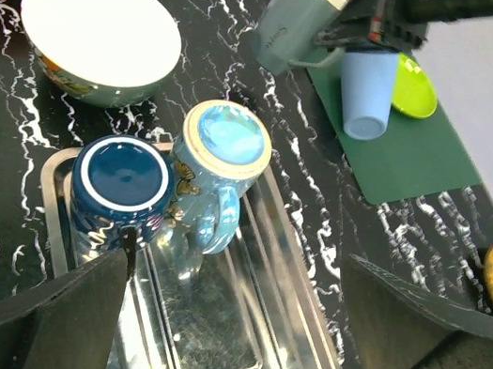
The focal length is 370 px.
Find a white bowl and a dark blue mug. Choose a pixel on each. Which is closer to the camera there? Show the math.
White bowl: pixel (99, 36), depth ≈ 37.2 cm
Dark blue mug: pixel (121, 180), depth ≈ 30.0 cm
Compare the depths: 30.0 < 37.2
Closer: dark blue mug
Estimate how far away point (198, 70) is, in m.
0.496
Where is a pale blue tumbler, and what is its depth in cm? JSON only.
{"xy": [369, 95], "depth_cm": 52.0}
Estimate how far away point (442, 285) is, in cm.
51.7
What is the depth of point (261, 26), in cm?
44.2
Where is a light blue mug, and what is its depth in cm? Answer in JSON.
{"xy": [230, 143], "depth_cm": 32.0}
